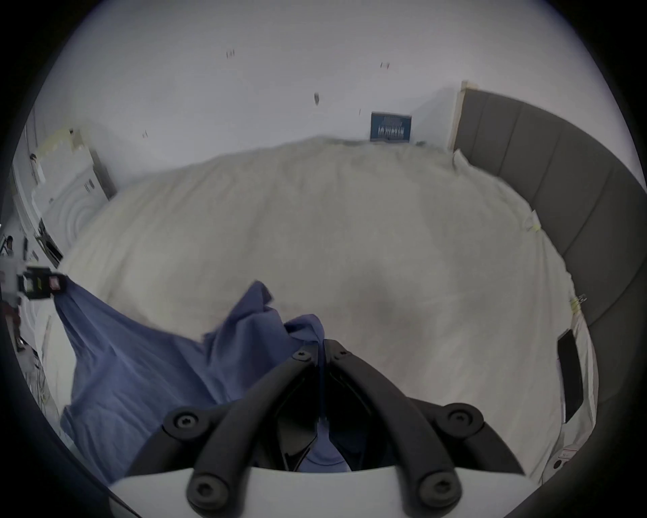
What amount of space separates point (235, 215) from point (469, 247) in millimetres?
412

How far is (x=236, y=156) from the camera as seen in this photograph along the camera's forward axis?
0.633m

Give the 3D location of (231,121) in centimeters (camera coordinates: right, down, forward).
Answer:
(-41.3, -61.8, 64.5)

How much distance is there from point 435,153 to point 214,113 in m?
0.937

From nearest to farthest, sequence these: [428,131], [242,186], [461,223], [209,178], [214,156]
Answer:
[461,223] < [242,186] < [209,178] < [428,131] < [214,156]

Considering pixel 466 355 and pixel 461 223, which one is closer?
pixel 466 355

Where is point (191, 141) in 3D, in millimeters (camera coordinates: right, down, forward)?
(-670, -593, 691)

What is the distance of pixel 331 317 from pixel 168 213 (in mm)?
486

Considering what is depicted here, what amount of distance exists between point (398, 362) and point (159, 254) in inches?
16.88

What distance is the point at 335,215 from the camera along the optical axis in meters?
0.308

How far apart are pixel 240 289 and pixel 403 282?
0.674 ft

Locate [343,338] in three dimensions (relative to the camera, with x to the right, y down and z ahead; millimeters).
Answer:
(20, 80, 184)

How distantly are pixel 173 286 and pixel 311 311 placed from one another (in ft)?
0.734

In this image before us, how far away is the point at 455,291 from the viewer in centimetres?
19.9

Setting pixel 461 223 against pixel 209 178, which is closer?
pixel 461 223

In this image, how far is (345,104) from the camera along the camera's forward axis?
0.607m

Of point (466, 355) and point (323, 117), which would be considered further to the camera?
point (323, 117)

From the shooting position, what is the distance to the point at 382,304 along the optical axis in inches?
7.98

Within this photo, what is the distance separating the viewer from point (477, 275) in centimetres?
20.6

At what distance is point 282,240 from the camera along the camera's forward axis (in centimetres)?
27.9

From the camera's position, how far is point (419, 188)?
350mm

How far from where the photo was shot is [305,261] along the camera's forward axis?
251 mm

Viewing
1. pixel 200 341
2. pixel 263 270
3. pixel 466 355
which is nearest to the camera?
pixel 466 355
